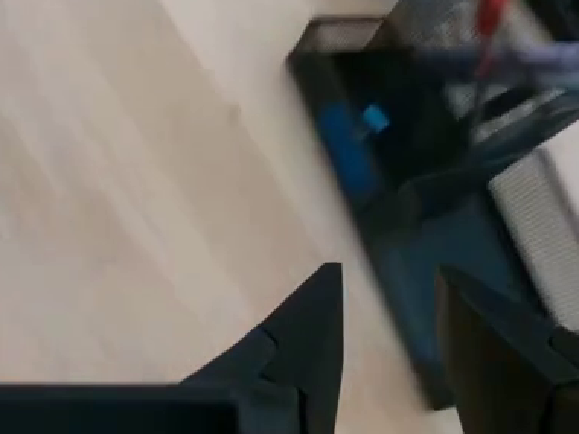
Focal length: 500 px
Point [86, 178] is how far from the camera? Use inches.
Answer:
8.6in.
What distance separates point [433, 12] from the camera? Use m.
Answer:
0.242m.
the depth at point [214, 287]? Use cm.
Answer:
22.2cm.
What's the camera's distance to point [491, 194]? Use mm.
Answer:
288mm.
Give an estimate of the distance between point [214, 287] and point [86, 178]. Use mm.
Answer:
72mm.
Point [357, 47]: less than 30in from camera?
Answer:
Yes.
